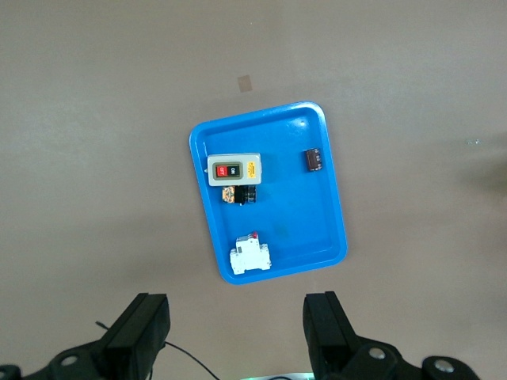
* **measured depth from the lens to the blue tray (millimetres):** 639
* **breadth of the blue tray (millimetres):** 262
